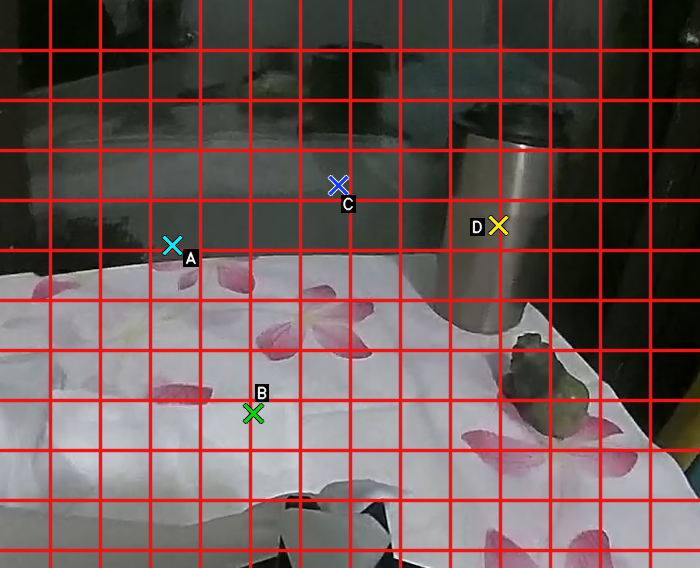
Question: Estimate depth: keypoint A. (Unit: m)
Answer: 0.667

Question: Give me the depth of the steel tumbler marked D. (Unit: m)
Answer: 0.396

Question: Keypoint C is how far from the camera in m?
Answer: 0.724

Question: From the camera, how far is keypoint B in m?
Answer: 0.310

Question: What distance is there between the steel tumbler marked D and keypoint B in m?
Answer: 0.204

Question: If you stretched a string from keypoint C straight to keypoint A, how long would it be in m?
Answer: 0.209

